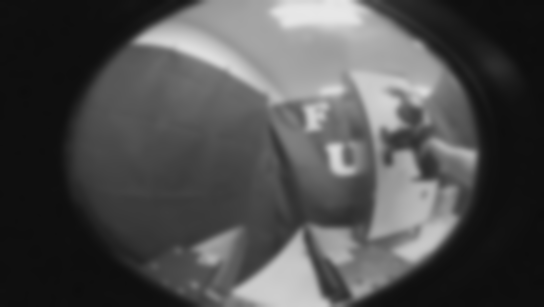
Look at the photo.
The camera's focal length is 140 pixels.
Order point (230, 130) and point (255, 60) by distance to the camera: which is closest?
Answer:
Point (230, 130)
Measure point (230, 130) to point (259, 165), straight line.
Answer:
0.43 m
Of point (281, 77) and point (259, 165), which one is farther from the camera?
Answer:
Point (281, 77)
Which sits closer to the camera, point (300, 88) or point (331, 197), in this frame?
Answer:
Point (331, 197)
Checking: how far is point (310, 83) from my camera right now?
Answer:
2.71 m
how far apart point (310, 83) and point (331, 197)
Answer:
2.91 m
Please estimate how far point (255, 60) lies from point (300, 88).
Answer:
1.41 m
